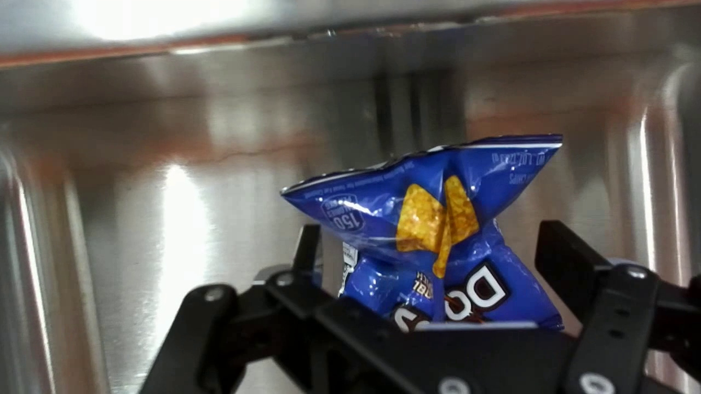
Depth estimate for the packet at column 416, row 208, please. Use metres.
0.180
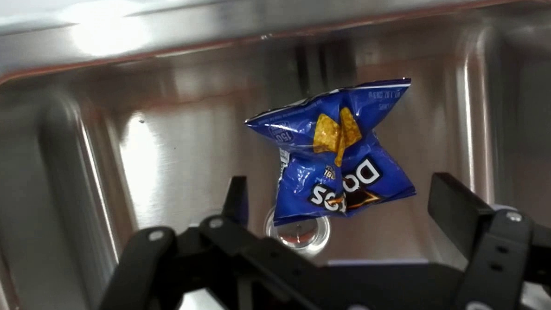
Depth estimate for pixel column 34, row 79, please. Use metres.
0.223
